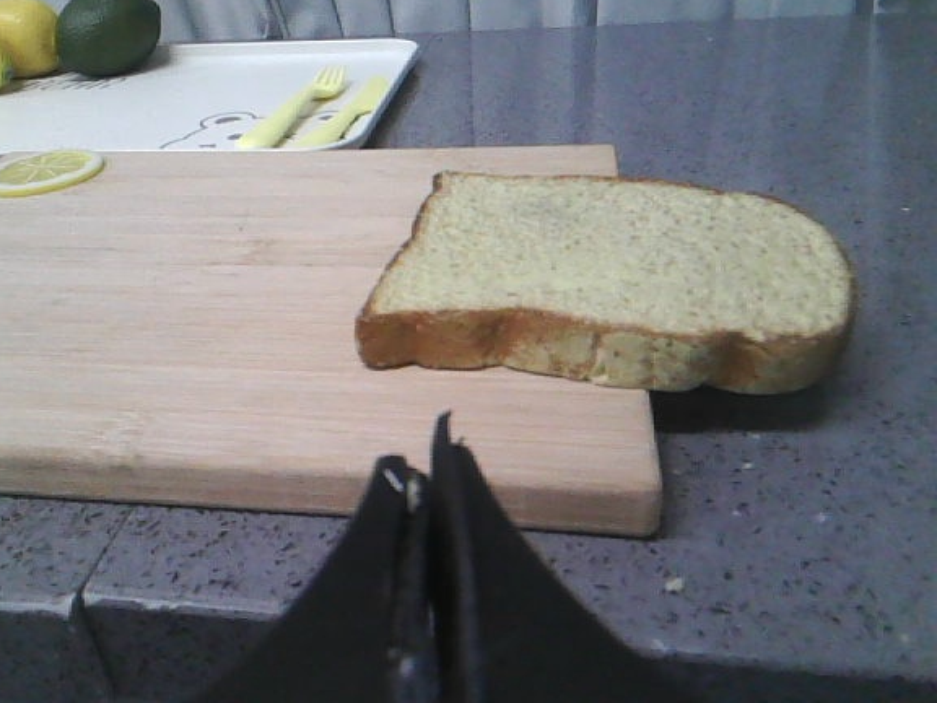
<question>Work out how far the gripper fingertips are from the bread.</question>
<answer>~14.7 centimeters.</answer>
<question>need to line the fingers up with the wooden cutting board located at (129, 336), which way, left or right?</question>
<answer>Left.</answer>
<question>How far forward until the jaws are level with the wooden cutting board?</question>
<answer>~14.9 centimeters.</answer>
